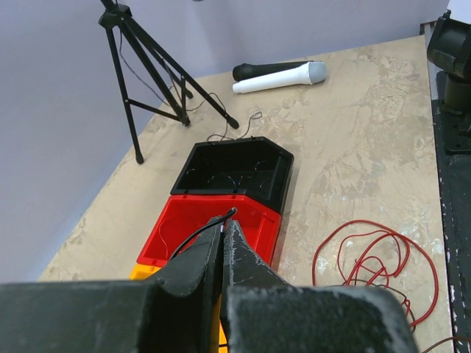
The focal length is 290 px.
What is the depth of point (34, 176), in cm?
61.5
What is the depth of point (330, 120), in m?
0.560
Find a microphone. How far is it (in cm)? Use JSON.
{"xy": [311, 73], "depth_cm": 62.6}
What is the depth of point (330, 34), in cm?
71.0
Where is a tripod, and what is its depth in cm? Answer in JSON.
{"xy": [116, 15], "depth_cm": 51.9}
